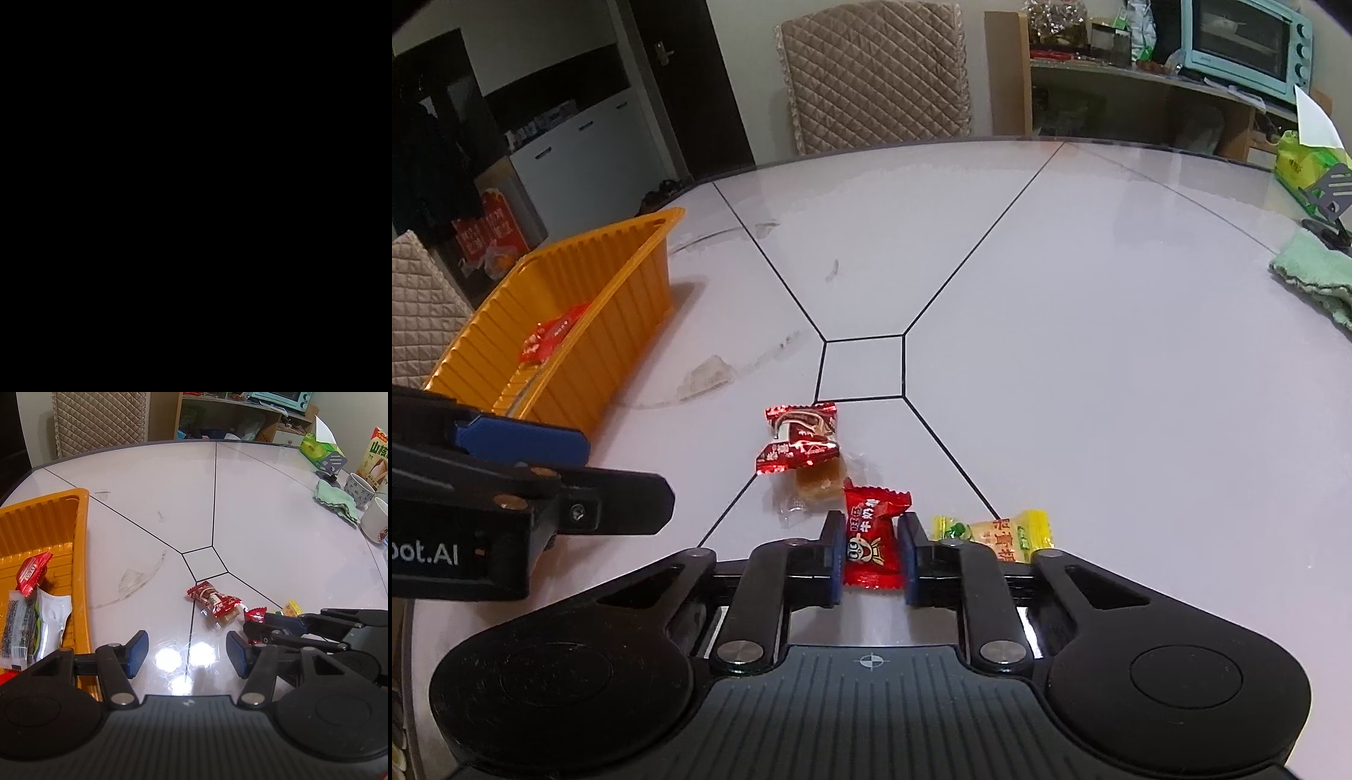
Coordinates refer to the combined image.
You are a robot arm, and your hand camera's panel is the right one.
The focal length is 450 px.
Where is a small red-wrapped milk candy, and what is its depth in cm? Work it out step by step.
Position in the image: (872, 540)
Opposite edges: (869, 589), (879, 487)
Size in pixels = √((879 − 869)² + (589 − 487)²) = 102 px
True size ≈ 3.4 cm
Depth = focal length × true size ÷ size in pixels = 450 × 3.4 ÷ 102 = 15.0 cm
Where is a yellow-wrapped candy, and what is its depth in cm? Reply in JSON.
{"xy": [998, 531], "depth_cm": 15.5}
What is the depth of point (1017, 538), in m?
0.15
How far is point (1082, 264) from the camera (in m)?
0.27
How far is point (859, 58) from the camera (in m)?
0.79
